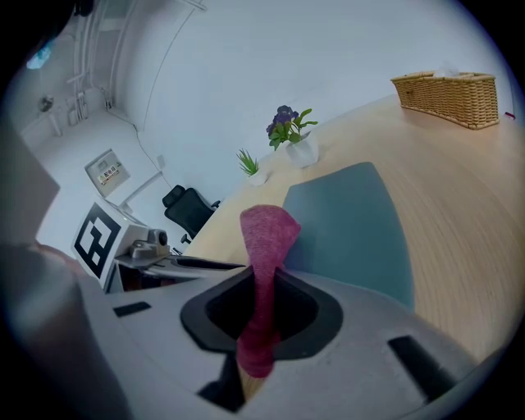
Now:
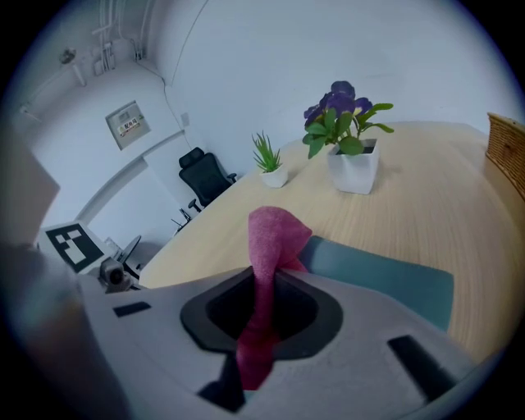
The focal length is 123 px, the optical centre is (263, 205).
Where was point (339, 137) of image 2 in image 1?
[288, 136]
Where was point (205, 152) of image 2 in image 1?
[186, 188]
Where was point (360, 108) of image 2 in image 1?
[293, 117]
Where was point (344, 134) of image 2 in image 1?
[289, 133]
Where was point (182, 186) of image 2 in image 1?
[169, 225]
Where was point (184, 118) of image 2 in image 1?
[160, 160]
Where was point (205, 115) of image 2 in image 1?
[180, 153]
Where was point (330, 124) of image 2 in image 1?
[281, 130]
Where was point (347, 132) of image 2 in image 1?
[291, 131]
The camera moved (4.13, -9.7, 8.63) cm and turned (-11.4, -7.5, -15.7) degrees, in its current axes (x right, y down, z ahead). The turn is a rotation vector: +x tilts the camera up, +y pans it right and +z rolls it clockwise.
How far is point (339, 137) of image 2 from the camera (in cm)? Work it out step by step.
In image 1: (288, 136)
Lens distortion: too large to triangulate
Depth ≈ 12.3 cm
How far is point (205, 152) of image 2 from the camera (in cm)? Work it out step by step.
In image 1: (186, 188)
Lens distortion: too large to triangulate
Depth ≈ 155.0 cm
